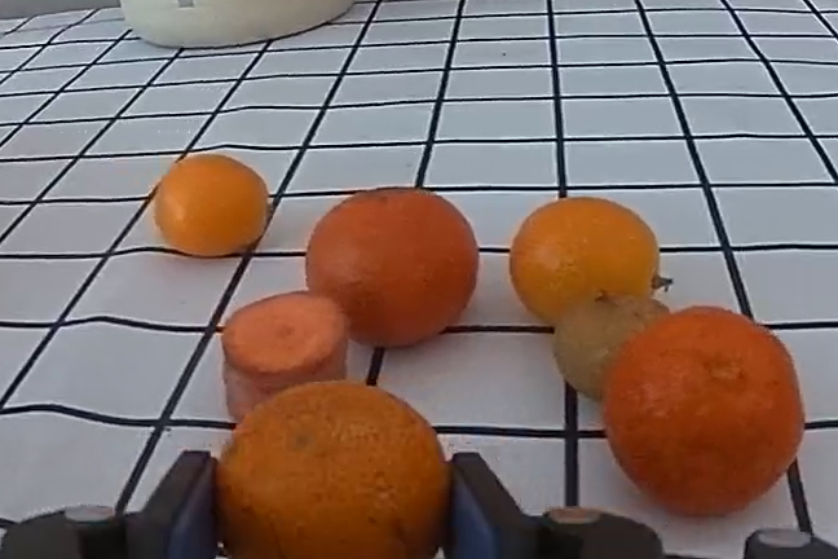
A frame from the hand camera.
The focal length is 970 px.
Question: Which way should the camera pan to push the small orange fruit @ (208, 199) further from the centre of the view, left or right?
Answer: Right.

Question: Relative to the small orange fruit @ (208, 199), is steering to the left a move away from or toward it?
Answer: Toward.

